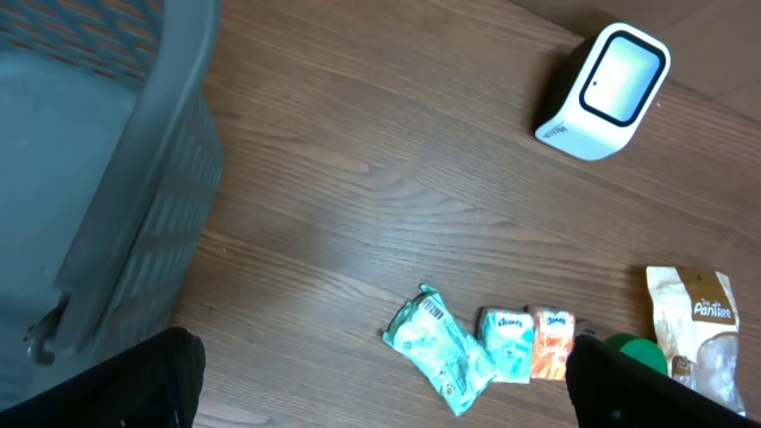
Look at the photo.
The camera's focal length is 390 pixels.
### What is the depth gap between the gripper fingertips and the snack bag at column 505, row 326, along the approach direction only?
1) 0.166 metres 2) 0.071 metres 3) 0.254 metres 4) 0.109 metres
3) 0.254 metres

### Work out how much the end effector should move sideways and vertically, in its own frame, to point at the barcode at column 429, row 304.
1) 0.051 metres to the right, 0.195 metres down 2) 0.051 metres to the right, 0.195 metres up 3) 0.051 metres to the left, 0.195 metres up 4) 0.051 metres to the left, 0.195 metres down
1) 0.051 metres to the right, 0.195 metres down

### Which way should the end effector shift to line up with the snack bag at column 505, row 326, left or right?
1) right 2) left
1) right

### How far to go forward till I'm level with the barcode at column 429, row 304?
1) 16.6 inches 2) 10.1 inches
2) 10.1 inches

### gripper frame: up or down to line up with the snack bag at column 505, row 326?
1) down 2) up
1) down

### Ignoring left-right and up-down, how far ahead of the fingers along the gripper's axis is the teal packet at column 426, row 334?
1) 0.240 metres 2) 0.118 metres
1) 0.240 metres

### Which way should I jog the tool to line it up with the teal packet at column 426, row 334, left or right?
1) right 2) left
1) right

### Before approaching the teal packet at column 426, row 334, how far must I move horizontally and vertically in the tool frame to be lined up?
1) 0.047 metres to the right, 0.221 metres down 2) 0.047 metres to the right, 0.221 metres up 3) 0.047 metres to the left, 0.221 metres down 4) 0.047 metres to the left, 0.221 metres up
1) 0.047 metres to the right, 0.221 metres down

